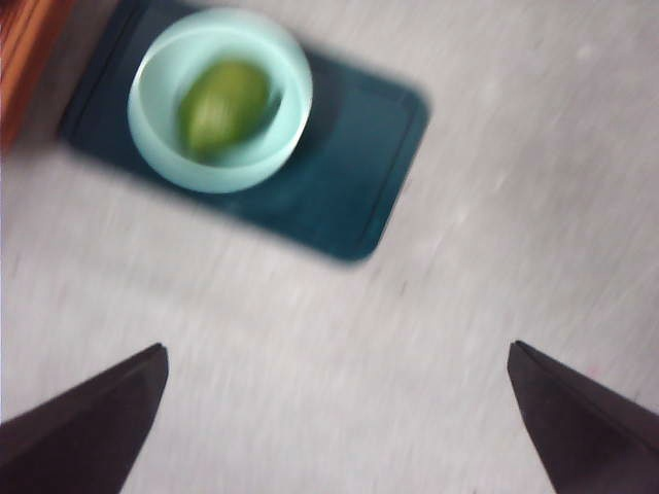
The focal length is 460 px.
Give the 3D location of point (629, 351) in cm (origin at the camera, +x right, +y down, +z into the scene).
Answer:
(22.9, 8.3, 36.6)

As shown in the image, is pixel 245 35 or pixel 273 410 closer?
pixel 245 35

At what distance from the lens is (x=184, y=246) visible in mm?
365

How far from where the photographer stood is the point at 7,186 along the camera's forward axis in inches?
14.39

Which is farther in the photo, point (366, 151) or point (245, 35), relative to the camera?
point (366, 151)

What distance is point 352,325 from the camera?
36.2 centimetres

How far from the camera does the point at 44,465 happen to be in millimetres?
79

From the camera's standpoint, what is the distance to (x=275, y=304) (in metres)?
0.362

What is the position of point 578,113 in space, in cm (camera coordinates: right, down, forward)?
(19.9, -11.0, 38.7)

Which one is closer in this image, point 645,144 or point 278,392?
point 278,392

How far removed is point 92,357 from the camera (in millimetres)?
352

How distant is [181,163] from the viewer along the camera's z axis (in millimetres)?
328

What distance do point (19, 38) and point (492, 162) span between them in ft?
1.178

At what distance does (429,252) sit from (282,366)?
0.146 metres

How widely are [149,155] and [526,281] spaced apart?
0.307 metres

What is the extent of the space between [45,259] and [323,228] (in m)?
0.215

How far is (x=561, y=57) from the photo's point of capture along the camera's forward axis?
0.392 m

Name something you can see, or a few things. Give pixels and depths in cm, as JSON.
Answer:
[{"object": "bowl", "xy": [155, 139], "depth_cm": 32.8}, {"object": "avocado", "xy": [221, 108], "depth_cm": 33.0}]
